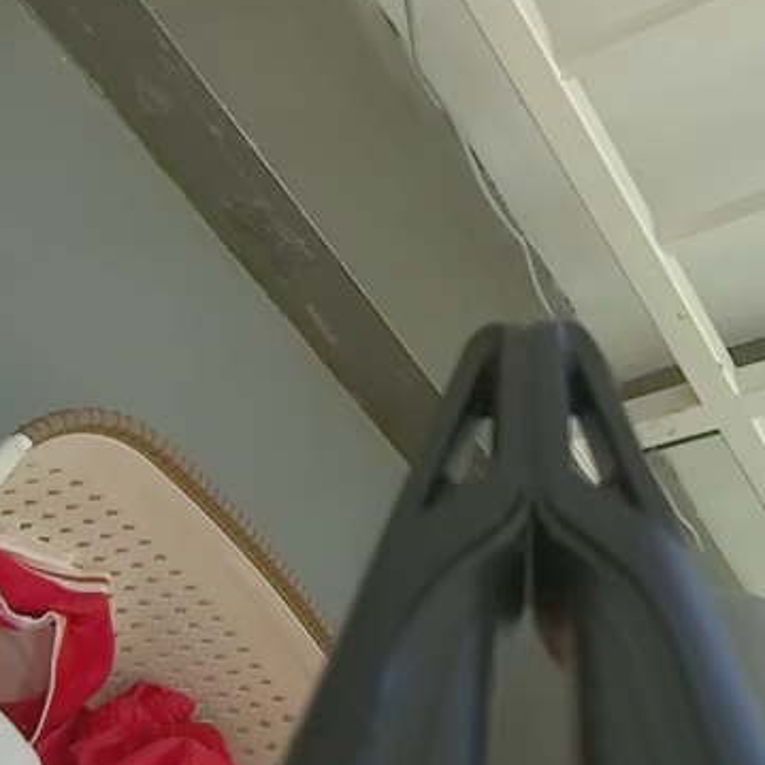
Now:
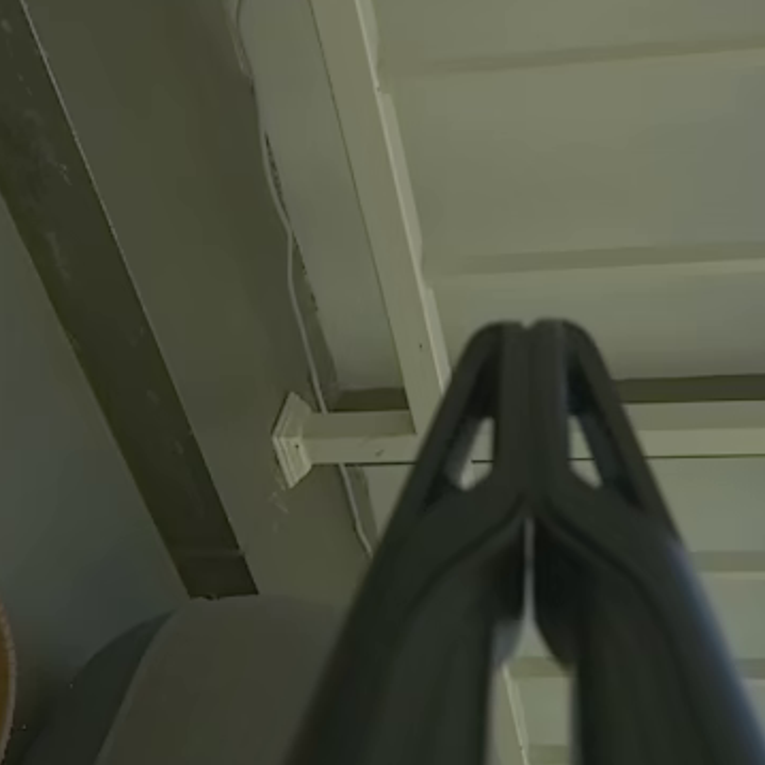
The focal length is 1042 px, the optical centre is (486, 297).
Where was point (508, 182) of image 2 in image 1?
[720, 127]
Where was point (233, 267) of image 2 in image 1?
[477, 289]
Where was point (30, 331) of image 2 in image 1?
[312, 398]
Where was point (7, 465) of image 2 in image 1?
[325, 525]
